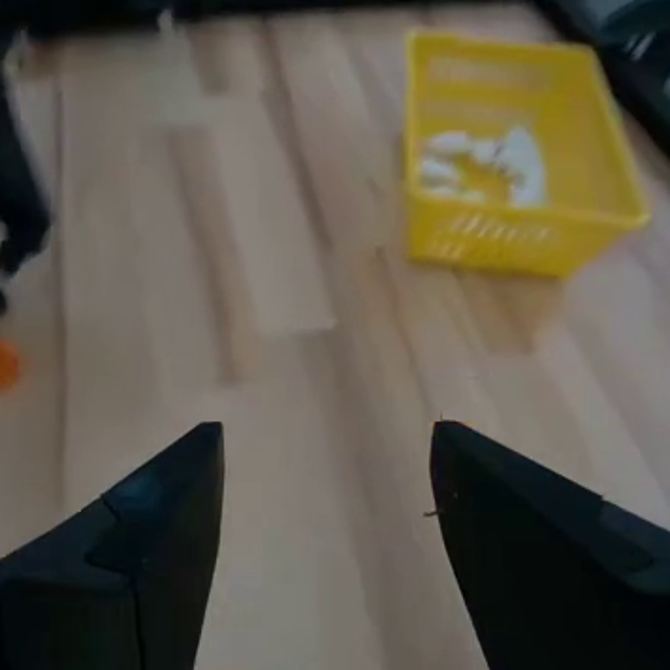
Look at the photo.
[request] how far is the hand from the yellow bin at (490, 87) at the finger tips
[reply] Around 352 millimetres
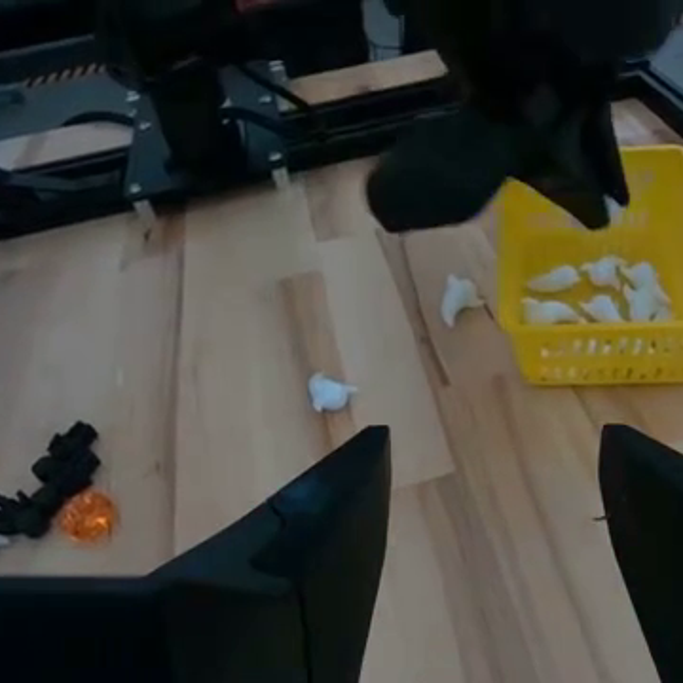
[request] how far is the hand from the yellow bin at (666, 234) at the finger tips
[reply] Around 303 millimetres
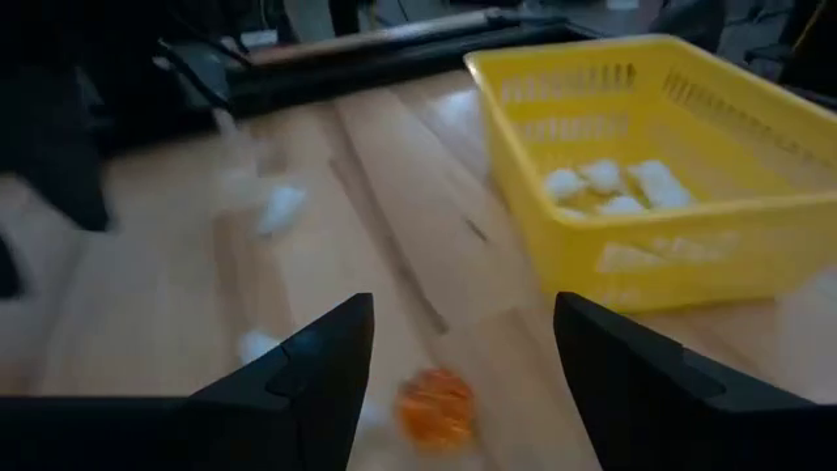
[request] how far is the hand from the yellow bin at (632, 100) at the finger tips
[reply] Around 192 millimetres
